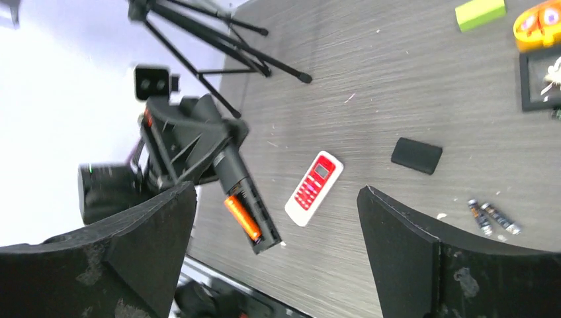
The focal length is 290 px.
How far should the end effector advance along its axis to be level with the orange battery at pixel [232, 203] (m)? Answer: 0.048m.
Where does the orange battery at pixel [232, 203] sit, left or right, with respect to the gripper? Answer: Left.
